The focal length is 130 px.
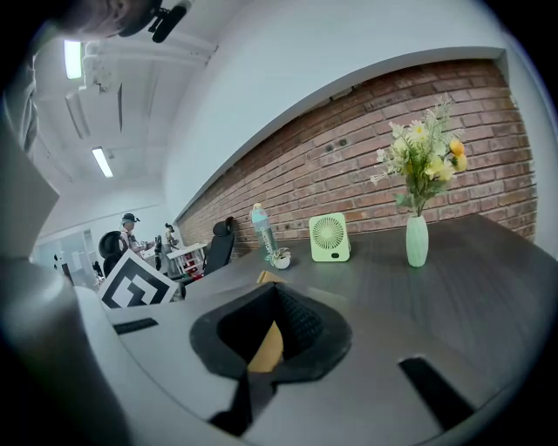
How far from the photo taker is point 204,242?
2.074 m

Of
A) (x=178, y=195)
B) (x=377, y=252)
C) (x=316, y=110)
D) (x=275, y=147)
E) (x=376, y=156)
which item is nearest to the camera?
(x=377, y=252)

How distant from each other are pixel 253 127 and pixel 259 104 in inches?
5.68

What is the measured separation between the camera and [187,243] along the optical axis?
3.225 m

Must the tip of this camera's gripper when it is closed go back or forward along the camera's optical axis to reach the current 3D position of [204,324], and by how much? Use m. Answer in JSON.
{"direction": "back", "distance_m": 0.056}

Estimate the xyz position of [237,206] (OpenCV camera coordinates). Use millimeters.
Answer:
(-374, -128, 1178)

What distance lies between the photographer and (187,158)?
1458mm

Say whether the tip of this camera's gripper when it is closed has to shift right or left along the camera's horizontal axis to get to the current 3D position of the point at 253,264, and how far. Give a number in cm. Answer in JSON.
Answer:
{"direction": "left", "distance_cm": 11.5}

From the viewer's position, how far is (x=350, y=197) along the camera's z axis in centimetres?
58.4

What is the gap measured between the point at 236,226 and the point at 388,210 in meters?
1.206

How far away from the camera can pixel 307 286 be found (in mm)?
339

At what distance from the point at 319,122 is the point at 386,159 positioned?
555 millimetres

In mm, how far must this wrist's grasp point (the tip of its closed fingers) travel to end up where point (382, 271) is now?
339

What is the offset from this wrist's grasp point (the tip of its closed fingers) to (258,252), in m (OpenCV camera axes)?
(-0.115, 0.149, 0.691)

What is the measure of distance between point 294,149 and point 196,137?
1.211 meters

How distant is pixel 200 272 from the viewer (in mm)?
1833

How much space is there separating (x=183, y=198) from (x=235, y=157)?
1586 millimetres

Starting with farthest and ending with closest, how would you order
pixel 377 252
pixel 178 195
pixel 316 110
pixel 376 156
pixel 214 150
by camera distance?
pixel 178 195 → pixel 214 150 → pixel 316 110 → pixel 376 156 → pixel 377 252

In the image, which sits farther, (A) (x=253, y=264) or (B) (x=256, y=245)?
(B) (x=256, y=245)

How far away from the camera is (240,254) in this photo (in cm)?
135.7

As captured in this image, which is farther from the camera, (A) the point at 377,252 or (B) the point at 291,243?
(B) the point at 291,243

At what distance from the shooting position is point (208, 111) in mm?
937

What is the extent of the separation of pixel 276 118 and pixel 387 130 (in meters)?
0.530

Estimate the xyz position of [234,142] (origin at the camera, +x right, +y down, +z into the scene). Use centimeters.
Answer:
(-30.5, -53.8, 80.8)

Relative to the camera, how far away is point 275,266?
526mm

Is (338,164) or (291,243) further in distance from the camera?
(291,243)

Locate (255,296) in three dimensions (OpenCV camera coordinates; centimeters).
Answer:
(-1.6, 5.3, 8.2)
